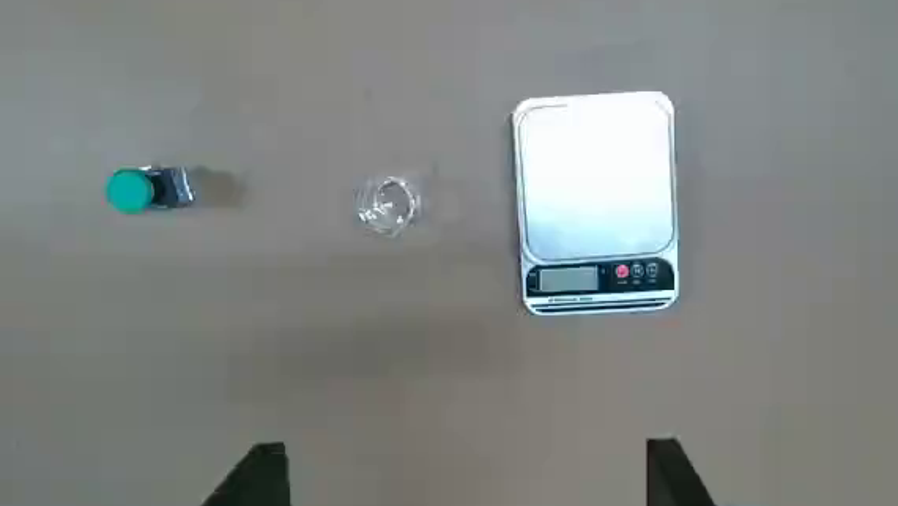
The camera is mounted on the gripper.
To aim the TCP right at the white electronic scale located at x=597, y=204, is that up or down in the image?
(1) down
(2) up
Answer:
2
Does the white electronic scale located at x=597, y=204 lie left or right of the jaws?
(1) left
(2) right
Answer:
2
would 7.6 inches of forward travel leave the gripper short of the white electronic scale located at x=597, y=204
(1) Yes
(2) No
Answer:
1
